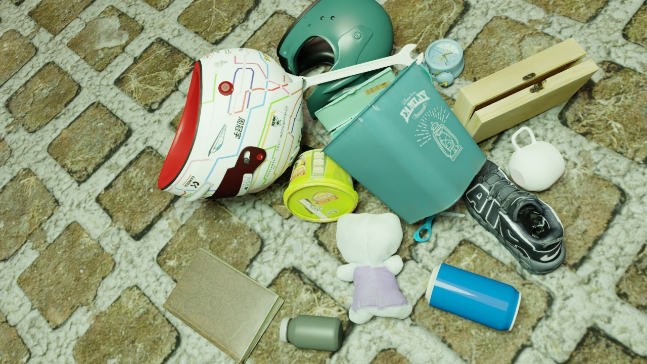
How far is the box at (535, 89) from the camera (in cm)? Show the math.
Edges: (460, 122), (592, 60)
Physical size ~ 28.1 cm
Size in the image = sqrt((592 - 460)**2 + (122 - 60)**2) = 146 px
Focal length ~ 460 px
Depth = focal length * physical size / size in the image = 460 * 28.1 / 146 = 88.5 cm
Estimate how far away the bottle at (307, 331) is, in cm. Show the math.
Edges: (279, 329), (343, 335)
Physical size ~ 11.7 cm
Size in the image = sqrt((343 - 279)**2 + (335 - 329)**2) = 64 px
Depth = focal length * physical size / size in the image = 460 * 11.7 / 64 = 84.1 cm
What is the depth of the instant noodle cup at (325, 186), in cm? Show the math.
Edges: (282, 196), (358, 196)
Physical size ~ 15.1 cm
Size in the image = 358 - 282 = 76 px
Depth = focal length * physical size / size in the image = 460 * 15.1 / 76 = 91.4 cm
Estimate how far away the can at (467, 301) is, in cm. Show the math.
Edges: (429, 282), (518, 312)
Physical size ~ 16.3 cm
Size in the image = sqrt((518 - 429)**2 + (312 - 282)**2) = 94 px
Depth = focal length * physical size / size in the image = 460 * 16.3 / 94 = 79.8 cm
